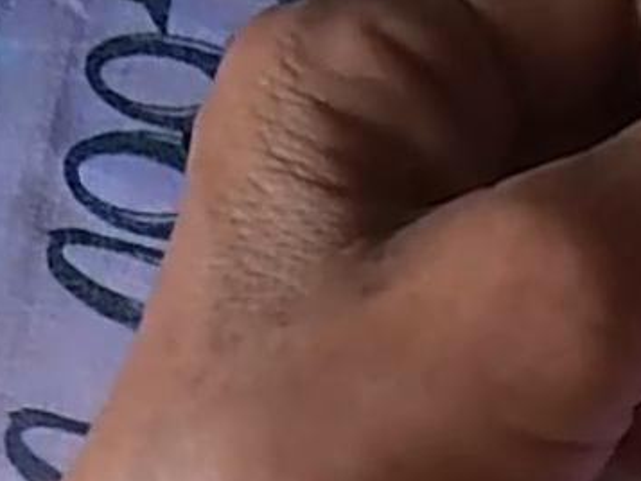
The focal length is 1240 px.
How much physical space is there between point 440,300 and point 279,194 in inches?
0.99

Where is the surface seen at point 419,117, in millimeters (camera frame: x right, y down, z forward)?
(11, -14, 145)

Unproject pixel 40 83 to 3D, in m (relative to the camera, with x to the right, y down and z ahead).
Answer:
(-0.052, -0.029, 0.230)

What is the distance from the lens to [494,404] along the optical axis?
11.8 cm

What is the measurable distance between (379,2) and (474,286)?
0.045m

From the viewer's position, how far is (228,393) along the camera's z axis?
123mm

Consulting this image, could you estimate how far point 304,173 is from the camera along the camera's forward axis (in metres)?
0.138

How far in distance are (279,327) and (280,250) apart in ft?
0.035

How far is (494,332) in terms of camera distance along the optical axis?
119 mm

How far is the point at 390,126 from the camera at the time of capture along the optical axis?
143 mm

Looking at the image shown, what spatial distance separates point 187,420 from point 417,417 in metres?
0.023

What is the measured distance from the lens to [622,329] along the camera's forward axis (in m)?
0.121

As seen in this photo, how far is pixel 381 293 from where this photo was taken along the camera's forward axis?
125mm

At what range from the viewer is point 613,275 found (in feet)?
0.399

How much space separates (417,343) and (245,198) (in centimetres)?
3.0

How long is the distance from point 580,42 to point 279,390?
0.222 feet

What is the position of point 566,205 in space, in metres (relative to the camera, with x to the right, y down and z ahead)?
(0.025, -0.004, 0.125)

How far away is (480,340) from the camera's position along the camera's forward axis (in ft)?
0.389
